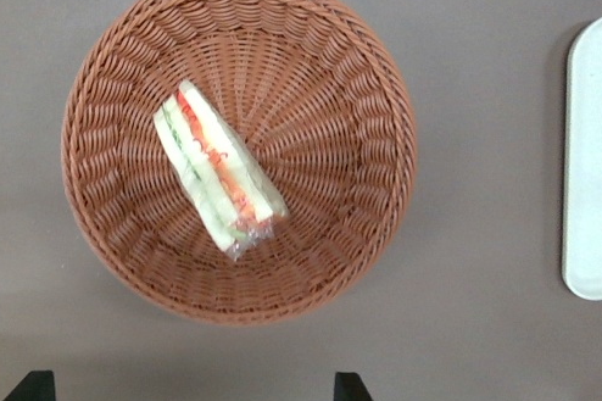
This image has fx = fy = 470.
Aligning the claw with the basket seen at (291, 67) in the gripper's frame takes 6.4 cm right and 14.7 cm up.
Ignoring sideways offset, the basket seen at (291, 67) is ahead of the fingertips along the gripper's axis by 26.9 cm.
